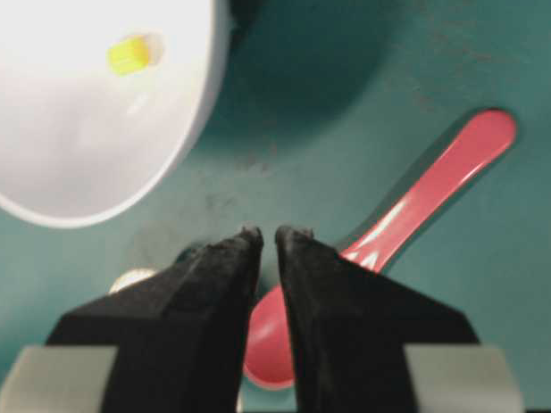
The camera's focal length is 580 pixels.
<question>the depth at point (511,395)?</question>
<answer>2.8in</answer>
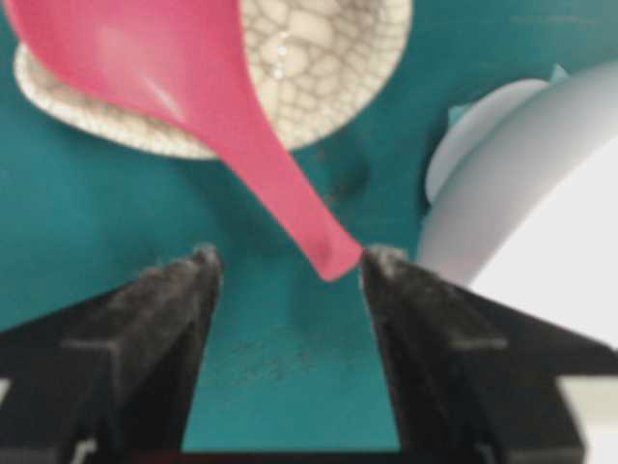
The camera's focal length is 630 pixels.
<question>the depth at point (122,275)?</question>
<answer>8.4in</answer>
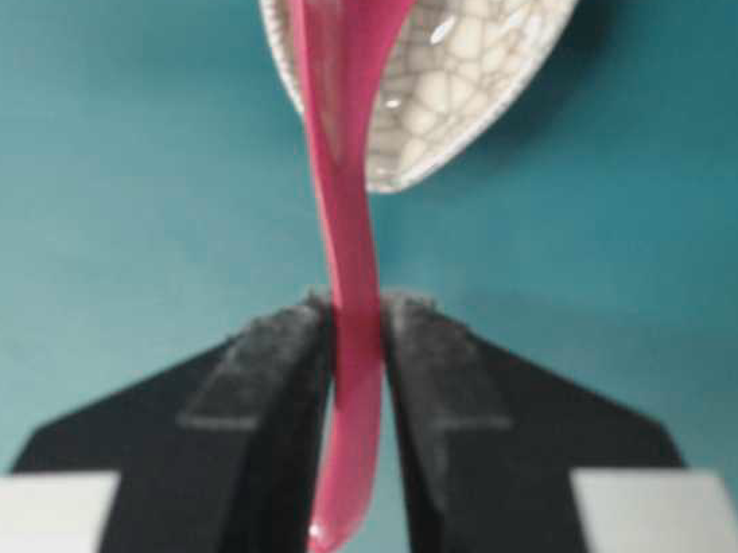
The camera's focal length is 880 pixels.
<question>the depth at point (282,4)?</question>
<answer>6.7in</answer>
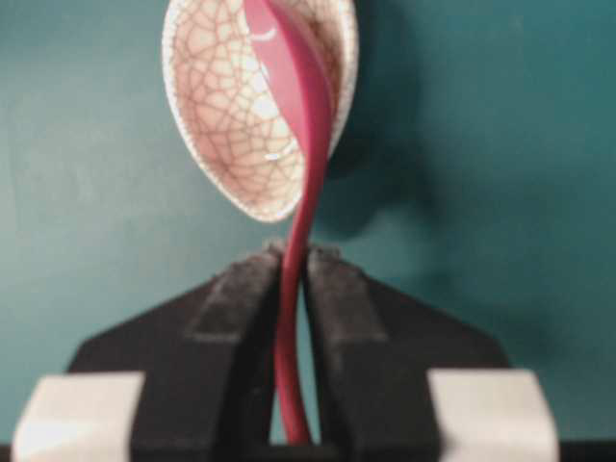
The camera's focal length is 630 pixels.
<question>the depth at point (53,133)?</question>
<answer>9.5in</answer>
